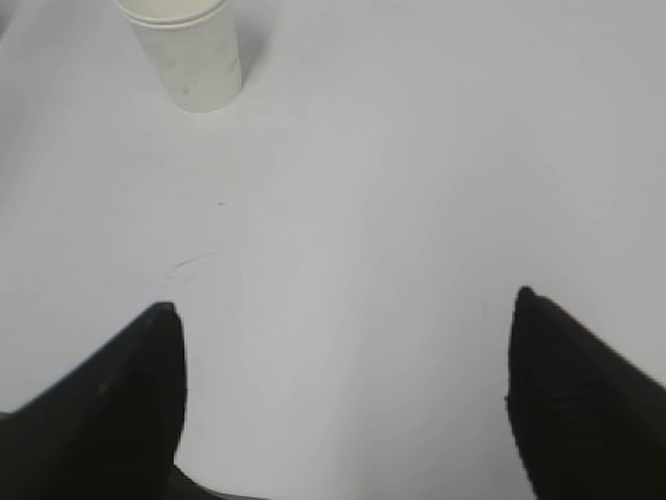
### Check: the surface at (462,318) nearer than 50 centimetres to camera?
Yes

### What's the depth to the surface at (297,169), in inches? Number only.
16.7

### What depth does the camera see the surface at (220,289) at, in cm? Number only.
38.0

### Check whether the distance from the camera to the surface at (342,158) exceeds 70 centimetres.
No

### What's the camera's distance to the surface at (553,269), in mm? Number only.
374

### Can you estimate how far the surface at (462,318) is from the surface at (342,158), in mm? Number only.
134

